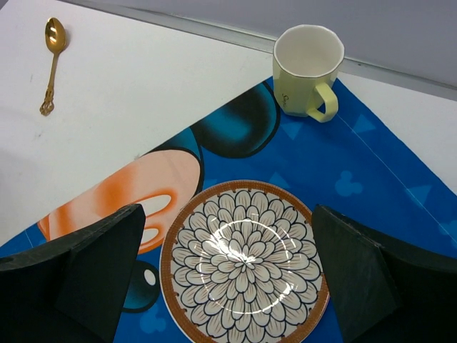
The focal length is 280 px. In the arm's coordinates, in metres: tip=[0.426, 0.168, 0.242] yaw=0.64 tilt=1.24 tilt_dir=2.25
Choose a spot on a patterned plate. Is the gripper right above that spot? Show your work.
Patterned plate: pixel (243, 261)
Spot straight below the gripper: (248, 252)
Offset right in the image ~ -0.006 m
Offset up in the image ~ -0.010 m
Image right, in the arm's axes = (cos(yaw), sin(yaw)) = (cos(0.64), sin(0.64)) = (0.802, 0.597)
Image up, in the arm's axes = (-sin(yaw), cos(yaw)) = (-0.597, 0.802)
Move = offset right * image right + offset up * image up = -0.006 * (0.802, 0.597) + (-0.010) * (-0.597, 0.802) = (0.001, -0.012) m
New position = tip + move = (0.426, 0.168) + (0.001, -0.012) = (0.427, 0.156) m
Distance to move = sqrt(0.001**2 + (-0.012)**2) = 0.012 m
Lined up (within 0.02 m)? 0.012 < 0.02, so yes
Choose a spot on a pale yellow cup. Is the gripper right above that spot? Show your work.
Pale yellow cup: pixel (305, 70)
Spot straight below the gripper: (248, 252)
Offset right in the image ~ 0.085 m
Offset up in the image ~ 0.217 m
Image right, in the arm's axes = (cos(yaw), sin(yaw)) = (cos(0.64), sin(0.64)) = (0.802, 0.597)
Image up, in the arm's axes = (-sin(yaw), cos(yaw)) = (-0.597, 0.802)
Move = offset right * image right + offset up * image up = 0.085 * (0.802, 0.597) + 0.217 * (-0.597, 0.802) = (-0.061, 0.225) m
New position = tip + move = (0.426, 0.168) + (-0.061, 0.225) = (0.365, 0.393) m
Distance to move = sqrt((-0.061)**2 + 0.225**2) = 0.233 m
Lined up (within 0.02 m)? 0.233 >= 0.02, so no
